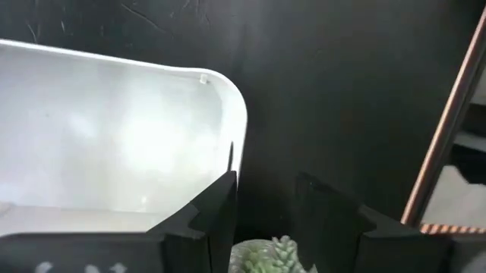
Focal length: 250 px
What's the left-right separation from the fingertips to the white basket at pixel [114, 143]?
[A] 0.121 meters right
[B] 0.121 meters left
=> B
Along the tool's pointing axis, how far past the tip is the white basket at pixel [114, 143]?
[A] 0.096 meters
[B] 0.147 meters
=> A
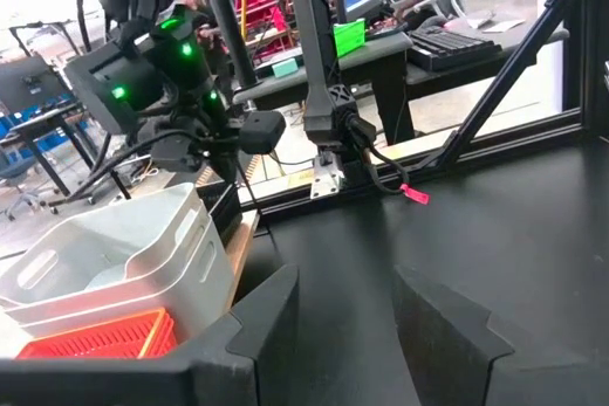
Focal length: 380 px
What's the left-right separation from the fingertips to the orange basket at pixel [98, 339]?
[A] 0.209 meters left
[B] 0.209 meters right
=> A
Along the tool's pointing axis, how far past the tip is the orange basket at pixel [98, 339]?
[A] 0.191 meters
[B] 0.376 meters
[C] 0.097 meters
[D] 0.050 meters
=> A
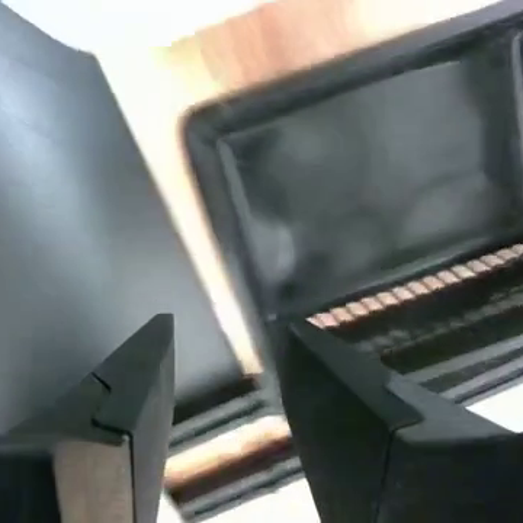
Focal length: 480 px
What's the left-right separation from the fingertips to the black basket at pixel [413, 189]?
[A] 0.107 meters right
[B] 0.107 meters left
=> A
Along the tool's pointing axis, how far past the tip is the black basket at pixel [413, 189]?
[A] 0.155 meters
[B] 0.596 meters
[C] 0.304 meters
=> A
